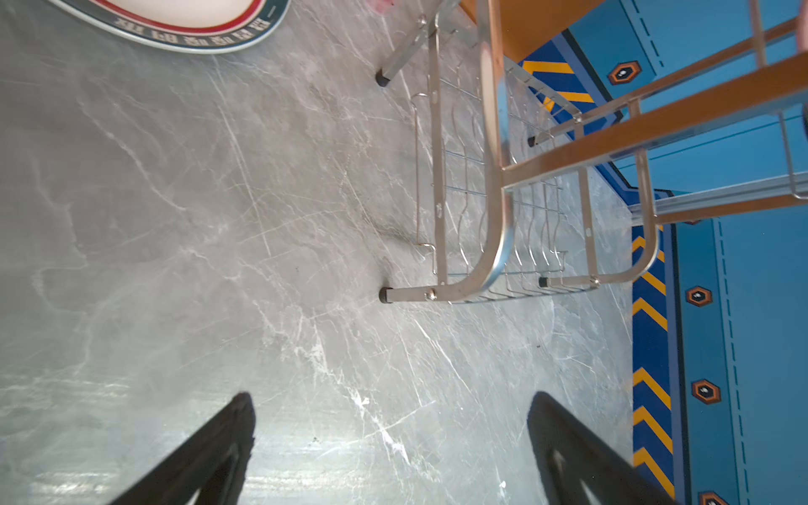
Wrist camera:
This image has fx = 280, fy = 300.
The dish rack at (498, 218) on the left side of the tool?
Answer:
No.
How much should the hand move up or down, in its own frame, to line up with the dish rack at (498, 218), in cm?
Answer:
Up 2.4 centimetres.
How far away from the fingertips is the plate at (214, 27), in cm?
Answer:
28.5 centimetres.
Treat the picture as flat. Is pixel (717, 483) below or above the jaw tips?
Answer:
Below.
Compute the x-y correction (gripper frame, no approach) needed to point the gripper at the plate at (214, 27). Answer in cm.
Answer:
Left 13.7 centimetres, up 13.3 centimetres.
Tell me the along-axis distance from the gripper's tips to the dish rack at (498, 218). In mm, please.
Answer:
104 millimetres.
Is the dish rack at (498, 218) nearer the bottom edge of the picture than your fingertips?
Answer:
No.
